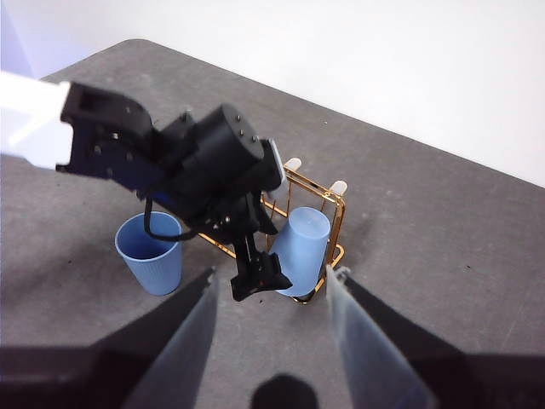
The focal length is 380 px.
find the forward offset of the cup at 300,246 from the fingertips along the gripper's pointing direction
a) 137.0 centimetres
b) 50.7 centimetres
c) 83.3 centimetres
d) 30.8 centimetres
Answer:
d) 30.8 centimetres
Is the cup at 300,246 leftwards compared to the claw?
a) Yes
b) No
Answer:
b) No
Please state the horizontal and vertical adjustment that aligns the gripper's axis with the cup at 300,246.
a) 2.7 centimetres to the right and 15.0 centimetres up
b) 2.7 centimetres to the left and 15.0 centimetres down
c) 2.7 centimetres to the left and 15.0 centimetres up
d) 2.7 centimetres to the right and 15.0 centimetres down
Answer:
d) 2.7 centimetres to the right and 15.0 centimetres down
